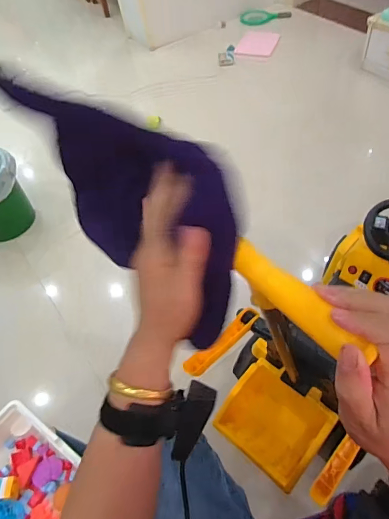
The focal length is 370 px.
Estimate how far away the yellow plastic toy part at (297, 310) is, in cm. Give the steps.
Edges: (235, 252), (372, 363)
Real span ≈ 13.3 cm
Span in the image = √((372 - 235)² + (363 - 252)²) = 176 px
Depth = focal length × real span / span in the image = 370 × 13.3 / 176 = 28.0 cm
